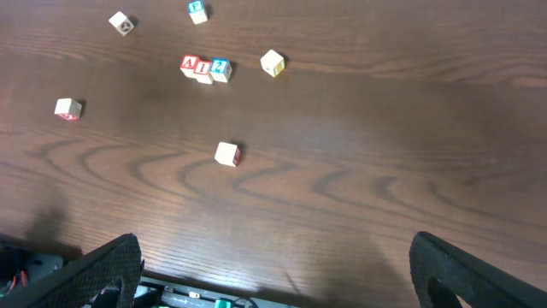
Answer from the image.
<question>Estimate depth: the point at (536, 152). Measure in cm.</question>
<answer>approx. 41.7 cm</answer>
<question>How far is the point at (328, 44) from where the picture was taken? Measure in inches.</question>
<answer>approx. 20.7 in</answer>
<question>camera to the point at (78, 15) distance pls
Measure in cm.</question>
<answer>approx. 64.0 cm</answer>
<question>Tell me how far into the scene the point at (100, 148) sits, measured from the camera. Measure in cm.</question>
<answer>approx. 52.2 cm</answer>
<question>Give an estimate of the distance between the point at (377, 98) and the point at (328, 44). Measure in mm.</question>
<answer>approx. 142 mm</answer>
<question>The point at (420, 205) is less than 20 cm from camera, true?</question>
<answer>no</answer>
